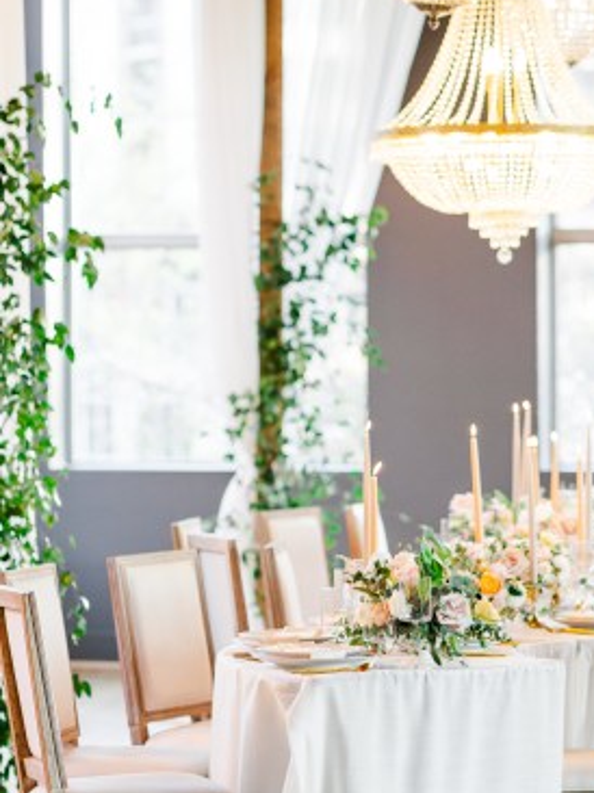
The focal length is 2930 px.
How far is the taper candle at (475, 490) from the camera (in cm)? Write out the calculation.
Edges: (473, 423), (479, 543)
Real size ≈ 35.2 cm
Apparent size = √((479 - 473)² + (543 - 423)²) = 120 px
Depth = focal length × real size / apparent size = 2930 × 35.2 / 120 = 859.5 cm
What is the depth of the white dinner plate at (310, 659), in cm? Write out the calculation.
Edges: (252, 657), (370, 657)
Real size ≈ 28.8 cm
Apparent size = 370 - 252 = 118 px
Depth = focal length × real size / apparent size = 2930 × 28.8 / 118 = 715.1 cm
